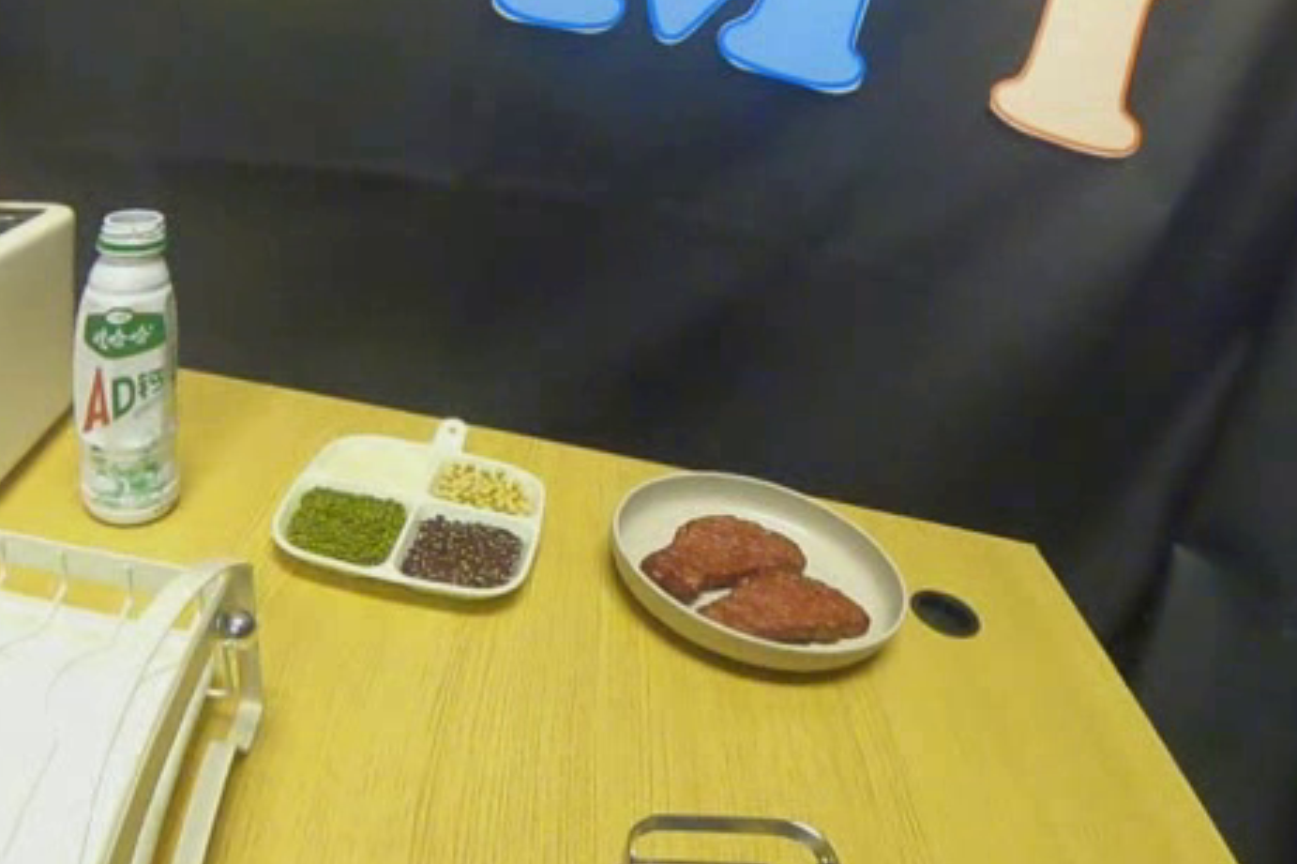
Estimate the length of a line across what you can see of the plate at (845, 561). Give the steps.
Actual size ≈ 20.7 cm
Edges: (614, 516), (896, 629)
Apparent size = √((896 − 614)² + (629 − 516)²) = 304 px
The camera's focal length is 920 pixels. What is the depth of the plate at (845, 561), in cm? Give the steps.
Depth = focal length × actual size ÷ apparent size = 920 × 20.7 ÷ 304 = 62.6 cm
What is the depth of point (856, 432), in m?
0.929
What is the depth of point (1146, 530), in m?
1.024
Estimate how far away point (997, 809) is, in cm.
48.9
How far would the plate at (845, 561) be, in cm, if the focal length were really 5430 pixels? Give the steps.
Depth = focal length × actual size ÷ apparent size = 5430 × 20.7 ÷ 304 = 369.7 cm
